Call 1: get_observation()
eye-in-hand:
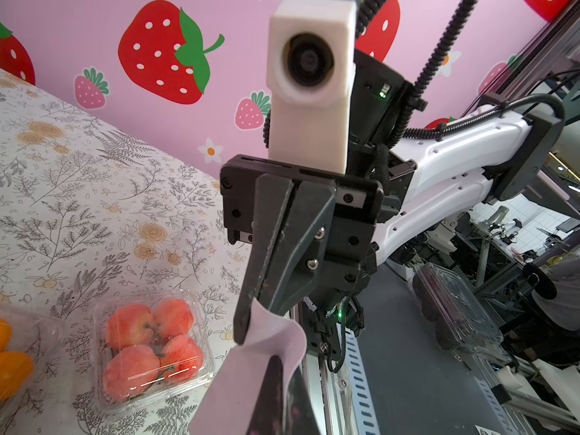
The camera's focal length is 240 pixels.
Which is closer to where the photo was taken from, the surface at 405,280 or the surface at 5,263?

surface at 5,263

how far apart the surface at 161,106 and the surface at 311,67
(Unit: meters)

0.55

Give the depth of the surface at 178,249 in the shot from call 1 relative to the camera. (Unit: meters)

0.37

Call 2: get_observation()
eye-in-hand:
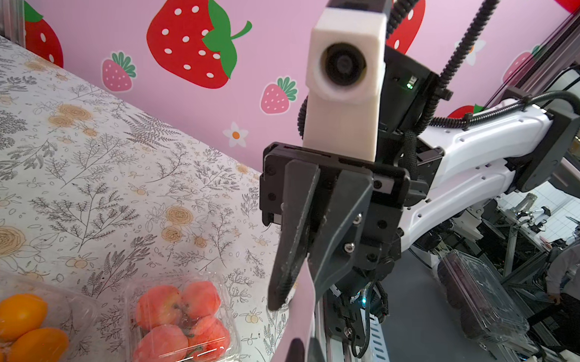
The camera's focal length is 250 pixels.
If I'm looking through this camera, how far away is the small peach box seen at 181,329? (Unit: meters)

0.24

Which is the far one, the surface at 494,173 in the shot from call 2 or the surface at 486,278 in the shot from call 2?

surface at 486,278 in the shot from call 2

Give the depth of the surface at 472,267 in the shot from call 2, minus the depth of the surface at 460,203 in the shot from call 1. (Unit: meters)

0.21

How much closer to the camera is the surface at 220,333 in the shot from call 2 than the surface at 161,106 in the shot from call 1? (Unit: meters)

0.30

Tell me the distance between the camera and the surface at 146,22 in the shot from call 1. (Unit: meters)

0.48

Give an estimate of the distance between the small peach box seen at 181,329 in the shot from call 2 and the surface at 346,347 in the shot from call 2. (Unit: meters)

0.23

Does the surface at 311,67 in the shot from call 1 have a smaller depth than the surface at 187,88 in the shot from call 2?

yes

